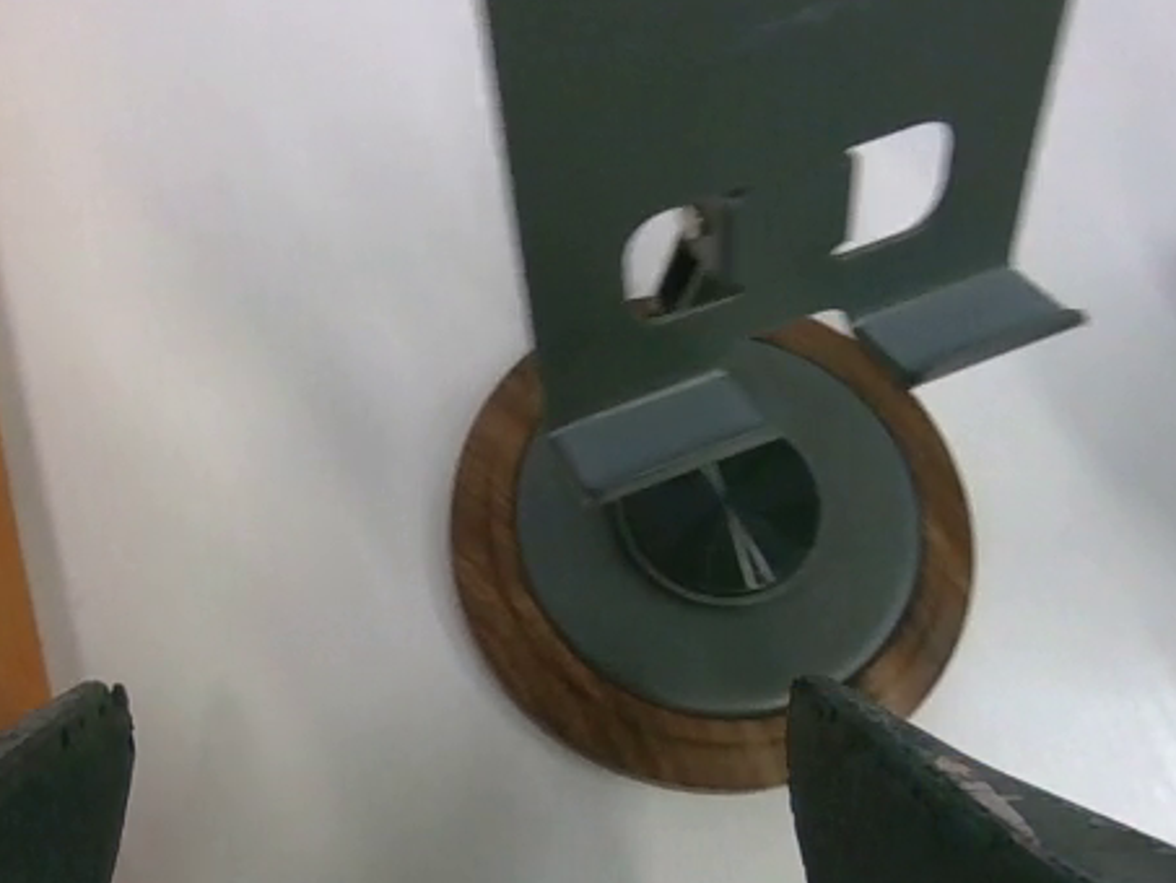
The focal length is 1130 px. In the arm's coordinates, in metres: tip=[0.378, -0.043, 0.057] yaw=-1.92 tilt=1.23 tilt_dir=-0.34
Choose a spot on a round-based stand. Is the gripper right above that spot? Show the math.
Round-based stand: at (764, 575)
Going straight down, the gripper lands at: (468, 766)
Offset right in the image ≈ 0.050 m
Offset up in the image ≈ 0.029 m
Image right, in the arm's axes = (cos(yaw), sin(yaw)) = (cos(-1.92), sin(-1.92)) = (-0.342, -0.940)
Image up, in the arm's axes = (-sin(yaw), cos(yaw)) = (0.940, -0.342)
Move = offset right × image right + offset up × image up = 0.050 × (-0.342, -0.940) + 0.029 × (0.940, -0.342) = (0.010, -0.057) m
Goal = tip + move = (0.378, -0.043) + (0.010, -0.057) = (0.388, -0.100) m
Length of the move = √(0.010² + (-0.057)²) = 0.058 m
Lined up (within 0.02 m)? 0.058 ≥ 0.02, so no
